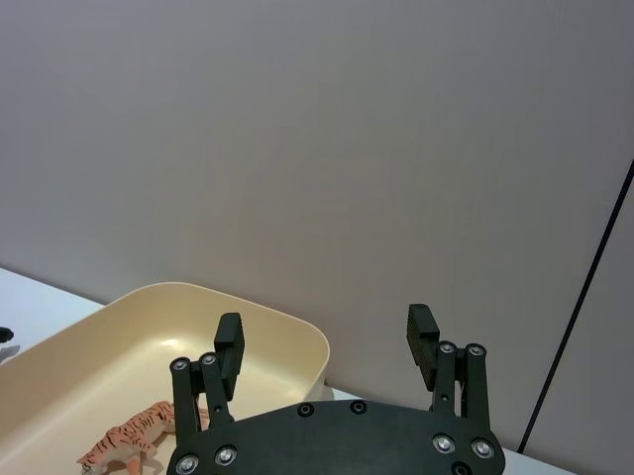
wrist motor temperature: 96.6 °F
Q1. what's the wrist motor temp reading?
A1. 96.6 °F

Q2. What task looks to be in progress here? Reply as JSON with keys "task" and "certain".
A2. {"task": "possibly picking a toy tiger out of a bin or having just placed it there", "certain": false}

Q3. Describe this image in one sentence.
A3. A black two-finger gripper is held open in front of a cream-colored bin with a toy tiger in it, with a plain grey surface behind.

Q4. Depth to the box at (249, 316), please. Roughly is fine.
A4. around 0.44 m

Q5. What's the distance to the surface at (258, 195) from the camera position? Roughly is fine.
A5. around 0.40 m

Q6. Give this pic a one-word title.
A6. Tiger

